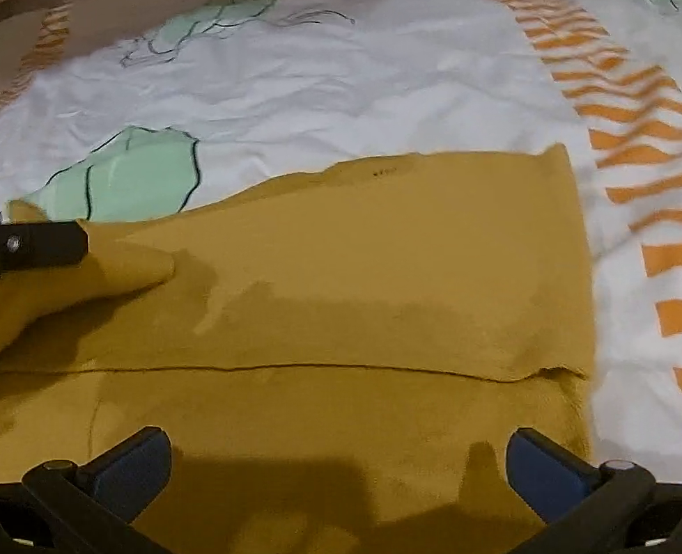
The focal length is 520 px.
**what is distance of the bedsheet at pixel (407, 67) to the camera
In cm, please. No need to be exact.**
That's 41cm.

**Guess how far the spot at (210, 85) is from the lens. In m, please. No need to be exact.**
Approximately 0.48m.

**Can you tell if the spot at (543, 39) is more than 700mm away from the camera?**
No

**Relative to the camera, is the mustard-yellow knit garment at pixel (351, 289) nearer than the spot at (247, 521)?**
No

